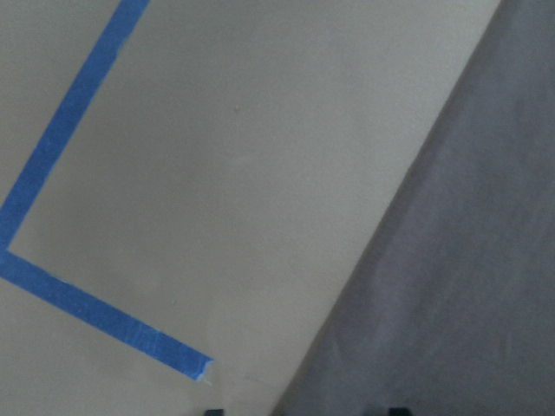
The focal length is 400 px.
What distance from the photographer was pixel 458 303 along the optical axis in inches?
6.30

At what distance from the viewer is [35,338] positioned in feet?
0.507

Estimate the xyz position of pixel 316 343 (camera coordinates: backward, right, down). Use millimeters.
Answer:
(-157, 15, 52)

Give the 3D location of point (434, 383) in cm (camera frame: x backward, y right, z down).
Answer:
(-15.8, 6.2, 6.8)

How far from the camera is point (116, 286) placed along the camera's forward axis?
0.156m

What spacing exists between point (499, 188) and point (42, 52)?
0.629 feet

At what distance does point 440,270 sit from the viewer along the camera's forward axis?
16.0 centimetres

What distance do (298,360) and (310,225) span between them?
0.172ft

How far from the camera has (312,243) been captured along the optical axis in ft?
0.524

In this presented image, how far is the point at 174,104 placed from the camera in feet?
0.529

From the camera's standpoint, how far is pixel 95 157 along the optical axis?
0.522 feet

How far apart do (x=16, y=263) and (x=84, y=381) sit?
53mm

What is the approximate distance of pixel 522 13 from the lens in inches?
6.58

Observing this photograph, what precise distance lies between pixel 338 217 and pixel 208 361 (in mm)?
75

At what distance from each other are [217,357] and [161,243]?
0.161ft

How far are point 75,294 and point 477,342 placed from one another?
0.158 m

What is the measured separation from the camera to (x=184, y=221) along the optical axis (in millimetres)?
159

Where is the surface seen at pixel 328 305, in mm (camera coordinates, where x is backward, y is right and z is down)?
(-158, 20, 37)
